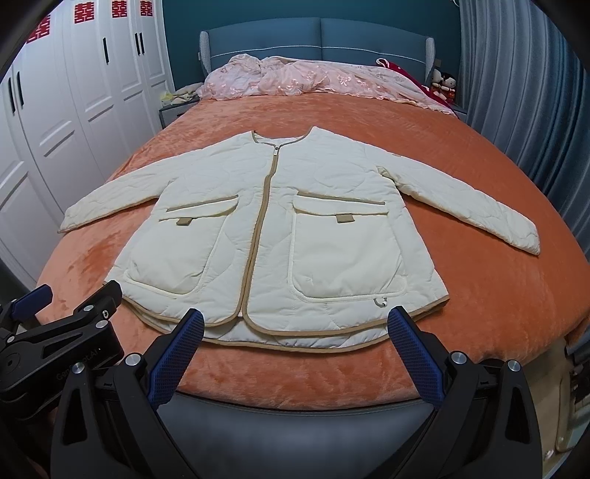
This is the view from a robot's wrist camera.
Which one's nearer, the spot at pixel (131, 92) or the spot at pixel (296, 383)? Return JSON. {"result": "spot at pixel (296, 383)"}
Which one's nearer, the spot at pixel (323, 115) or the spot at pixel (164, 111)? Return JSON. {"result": "spot at pixel (323, 115)"}
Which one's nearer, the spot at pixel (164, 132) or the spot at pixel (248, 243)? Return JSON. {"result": "spot at pixel (248, 243)"}
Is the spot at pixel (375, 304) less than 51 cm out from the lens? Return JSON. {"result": true}
